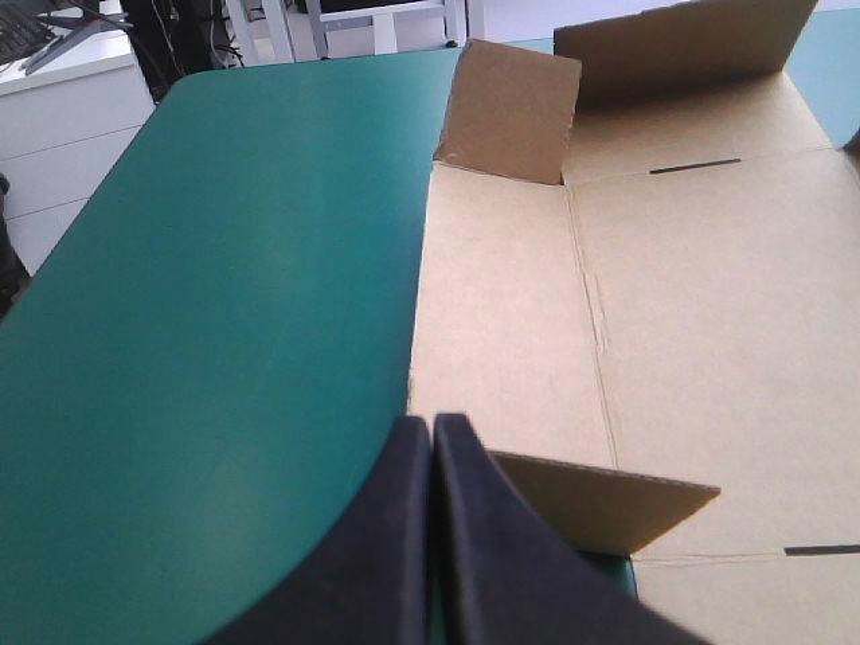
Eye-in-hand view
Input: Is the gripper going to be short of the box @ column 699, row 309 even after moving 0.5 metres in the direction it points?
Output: No.
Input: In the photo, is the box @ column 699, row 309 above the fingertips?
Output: Yes.
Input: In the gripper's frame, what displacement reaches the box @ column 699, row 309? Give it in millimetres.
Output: Right: 151 millimetres, down: 68 millimetres and forward: 237 millimetres.
